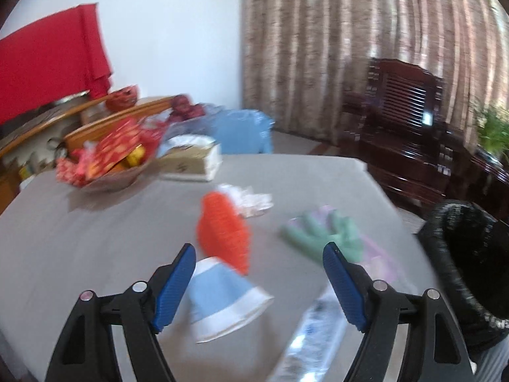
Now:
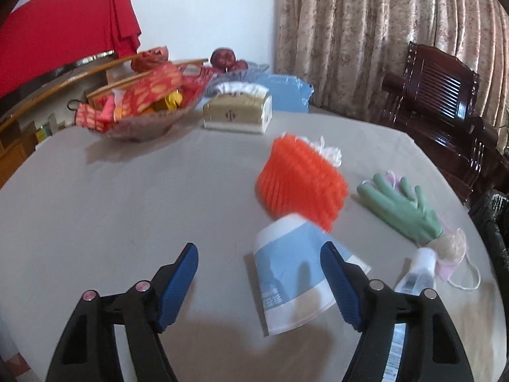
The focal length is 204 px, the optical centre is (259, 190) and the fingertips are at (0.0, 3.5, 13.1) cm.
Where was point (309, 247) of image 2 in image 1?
[219, 282]
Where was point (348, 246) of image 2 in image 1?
[254, 281]
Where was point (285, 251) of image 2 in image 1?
[202, 284]
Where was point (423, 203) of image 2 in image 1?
[349, 232]
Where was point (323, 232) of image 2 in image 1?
[232, 271]
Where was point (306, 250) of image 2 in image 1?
[217, 284]
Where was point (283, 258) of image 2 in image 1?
[201, 288]
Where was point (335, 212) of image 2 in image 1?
[242, 255]
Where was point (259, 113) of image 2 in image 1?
[205, 164]
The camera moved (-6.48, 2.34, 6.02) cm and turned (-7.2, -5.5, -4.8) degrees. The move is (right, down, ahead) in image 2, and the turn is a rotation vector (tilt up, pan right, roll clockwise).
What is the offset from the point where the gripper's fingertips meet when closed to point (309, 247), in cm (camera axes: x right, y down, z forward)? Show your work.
In image 1: (219, 282)
Lens distortion: too large to triangulate
Depth ≈ 14.2 cm
Right of the camera ≈ 3.6 cm
Down from the camera ≈ 4.2 cm
Offset = (right, down, depth) − fingertips = (3.6, 4.2, 14.2) − (0.0, 3.5, 13.1) = (3.6, 0.7, 1.1) cm
Between the fingers? maybe
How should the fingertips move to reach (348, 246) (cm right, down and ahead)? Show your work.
In image 1: (254, 281)
Lens distortion: too large to triangulate
Depth ≈ 18.4 cm
Right of the camera ≈ 8.8 cm
Down from the camera ≈ 5.6 cm
Offset = (right, down, depth) − fingertips = (8.8, 5.6, 18.4) − (0.0, 3.5, 13.1) = (8.8, 2.1, 5.3) cm
Between the fingers? no
